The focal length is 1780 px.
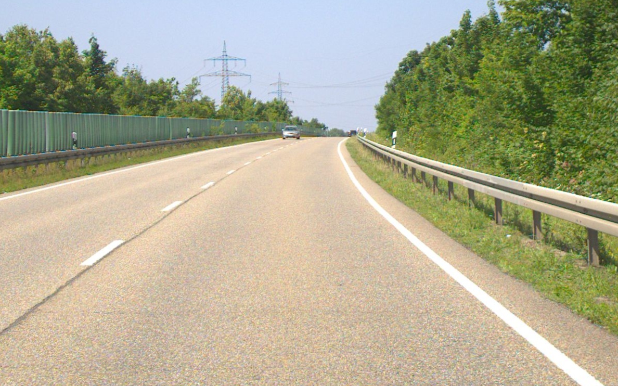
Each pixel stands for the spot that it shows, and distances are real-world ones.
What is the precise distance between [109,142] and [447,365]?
178 feet

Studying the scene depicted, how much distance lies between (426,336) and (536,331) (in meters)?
0.88

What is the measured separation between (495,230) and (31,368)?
14.9m

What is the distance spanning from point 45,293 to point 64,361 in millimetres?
4358

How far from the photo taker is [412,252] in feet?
67.1

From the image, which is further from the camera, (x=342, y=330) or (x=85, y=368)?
(x=342, y=330)

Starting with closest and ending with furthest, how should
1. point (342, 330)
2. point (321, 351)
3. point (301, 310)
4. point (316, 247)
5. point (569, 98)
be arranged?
point (321, 351) < point (342, 330) < point (301, 310) < point (316, 247) < point (569, 98)

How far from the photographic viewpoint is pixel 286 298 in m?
15.2

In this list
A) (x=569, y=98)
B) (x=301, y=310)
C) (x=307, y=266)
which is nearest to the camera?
(x=301, y=310)

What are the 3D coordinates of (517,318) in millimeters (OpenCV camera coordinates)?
(1601, 954, 13749)

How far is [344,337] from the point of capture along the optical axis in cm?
1246

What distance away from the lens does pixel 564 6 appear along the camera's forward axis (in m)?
49.5

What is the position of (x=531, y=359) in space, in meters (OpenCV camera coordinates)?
(1.42, 1.05, 11.41)

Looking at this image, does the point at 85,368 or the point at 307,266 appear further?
the point at 307,266

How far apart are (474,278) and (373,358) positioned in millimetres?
5903

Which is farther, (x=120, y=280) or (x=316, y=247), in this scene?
(x=316, y=247)

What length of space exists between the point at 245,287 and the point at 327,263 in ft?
9.44

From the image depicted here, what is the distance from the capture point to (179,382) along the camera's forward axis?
10344mm

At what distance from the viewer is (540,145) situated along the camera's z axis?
5006 centimetres

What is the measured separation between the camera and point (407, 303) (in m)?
14.9

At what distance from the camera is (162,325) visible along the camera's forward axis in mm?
13142

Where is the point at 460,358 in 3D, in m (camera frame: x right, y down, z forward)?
(0.97, 1.05, 11.46)

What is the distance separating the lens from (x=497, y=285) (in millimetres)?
16403
